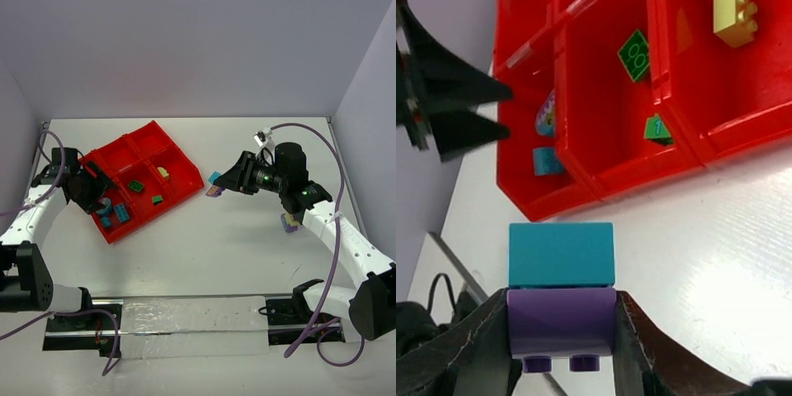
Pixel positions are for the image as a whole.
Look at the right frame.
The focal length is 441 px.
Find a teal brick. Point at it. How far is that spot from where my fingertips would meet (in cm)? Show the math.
Where the fingertips would meet: pixel (563, 299), depth ≈ 14.9 cm
Teal brick: pixel (562, 255), depth ≈ 13.4 cm
Forward = object depth − fingertip depth = 13.4 − 14.9 = -1.5 cm
Right of the fingertips ≈ 0.0 cm
Down from the fingertips ≈ -1.5 cm
Total distance = √(forward² + right² + down²) = √((-1.5)² + 0.0² + (-1.5)²) = 2.1 cm
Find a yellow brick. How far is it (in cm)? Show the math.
Location: (733, 10)
Edges: (713, 13), (755, 13)
Span in the image = 755 − 713 = 42 px
Physical span ≈ 3.3 cm
Distance from the camera = focal length × physical span / span in the image = 441 × 3.3 / 42 = 34.6 cm
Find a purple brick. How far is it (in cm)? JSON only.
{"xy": [559, 320], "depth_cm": 13.0}
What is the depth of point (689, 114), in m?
0.328
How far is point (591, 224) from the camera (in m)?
0.137
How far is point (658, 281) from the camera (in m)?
0.413
